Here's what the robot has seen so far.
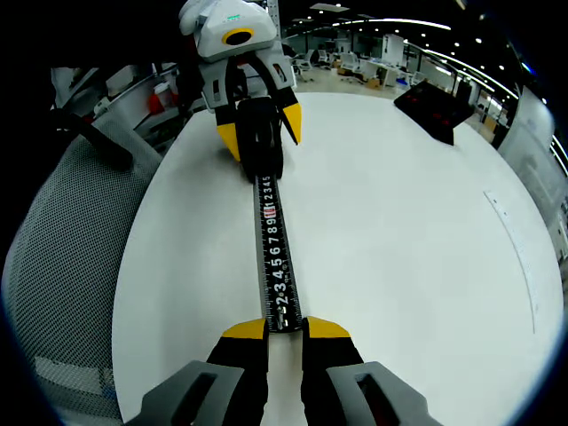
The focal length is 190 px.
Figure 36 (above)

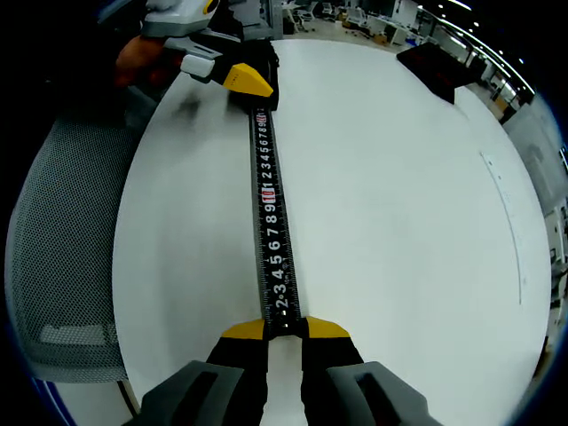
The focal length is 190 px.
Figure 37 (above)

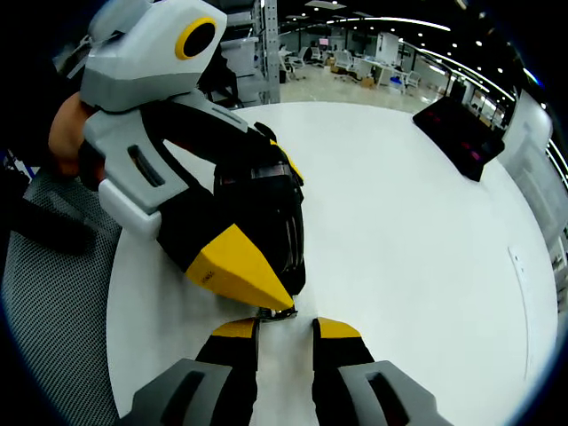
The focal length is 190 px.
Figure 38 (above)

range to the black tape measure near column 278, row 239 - 9.5 centimetres
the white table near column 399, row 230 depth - 17.0 centimetres
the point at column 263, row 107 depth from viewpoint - 34.5 centimetres
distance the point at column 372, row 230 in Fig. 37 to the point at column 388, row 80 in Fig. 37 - 31.8 centimetres
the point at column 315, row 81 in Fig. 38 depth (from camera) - 271.4 centimetres
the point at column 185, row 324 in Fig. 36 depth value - 12.3 centimetres
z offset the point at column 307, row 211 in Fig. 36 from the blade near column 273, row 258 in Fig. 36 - 4.0 centimetres
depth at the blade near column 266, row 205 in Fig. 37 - 13.5 centimetres
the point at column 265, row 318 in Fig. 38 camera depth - 12.0 centimetres
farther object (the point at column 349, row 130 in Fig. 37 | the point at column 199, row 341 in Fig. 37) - The point at column 349, row 130 in Fig. 37
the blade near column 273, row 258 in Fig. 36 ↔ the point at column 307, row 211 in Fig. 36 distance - 6.4 centimetres
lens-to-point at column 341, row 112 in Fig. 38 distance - 33.2 centimetres
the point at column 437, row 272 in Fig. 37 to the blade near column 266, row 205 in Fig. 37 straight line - 17.0 centimetres
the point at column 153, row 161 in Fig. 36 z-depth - 27.5 centimetres
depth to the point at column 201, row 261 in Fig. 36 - 15.7 centimetres
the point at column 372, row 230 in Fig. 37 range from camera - 14.7 centimetres
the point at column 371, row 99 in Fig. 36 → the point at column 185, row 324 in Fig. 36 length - 62.7 centimetres
